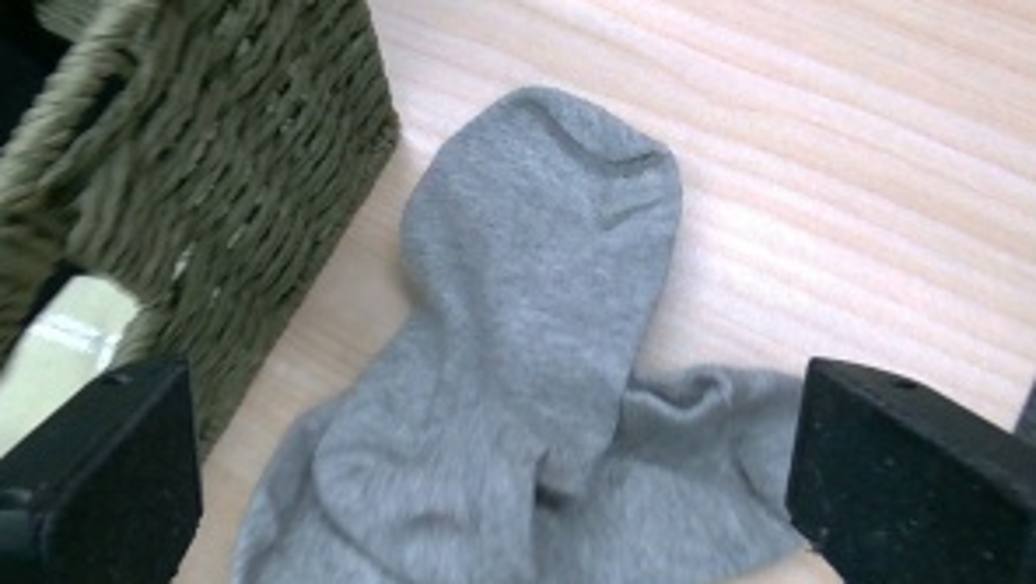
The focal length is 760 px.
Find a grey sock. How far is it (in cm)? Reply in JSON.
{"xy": [509, 403], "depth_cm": 21.6}
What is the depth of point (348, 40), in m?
0.181
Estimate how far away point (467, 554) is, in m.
0.210
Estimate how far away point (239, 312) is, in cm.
19.7
